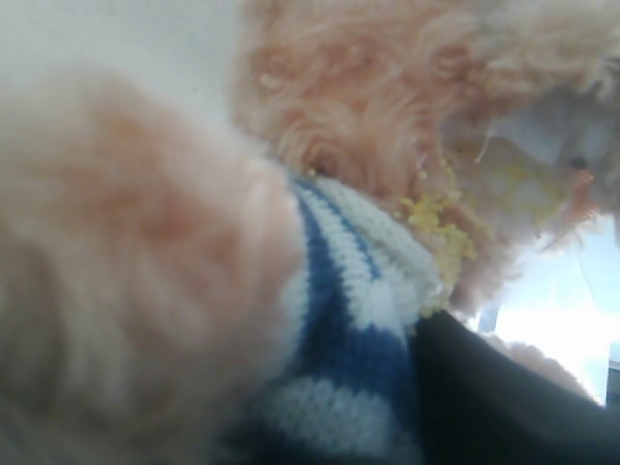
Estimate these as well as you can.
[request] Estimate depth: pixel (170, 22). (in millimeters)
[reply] It's roughly 221 millimeters from the lens.
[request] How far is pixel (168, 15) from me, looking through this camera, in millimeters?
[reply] 220 millimeters or so.
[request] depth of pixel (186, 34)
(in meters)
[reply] About 0.229 meters from the camera.
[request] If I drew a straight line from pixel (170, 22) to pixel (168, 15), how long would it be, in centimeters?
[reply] Estimated: 0.3 centimeters.
